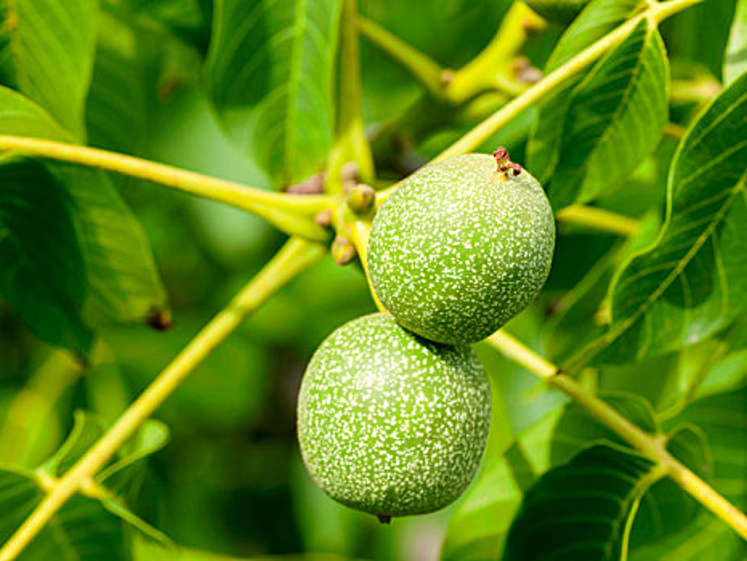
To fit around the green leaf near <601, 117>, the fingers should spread 1.2 inches.
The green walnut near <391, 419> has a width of 1.7 inches.
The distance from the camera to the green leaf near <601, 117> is 13.4 inches.
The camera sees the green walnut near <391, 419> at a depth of 11.8 inches.
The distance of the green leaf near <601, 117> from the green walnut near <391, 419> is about 3.6 inches.
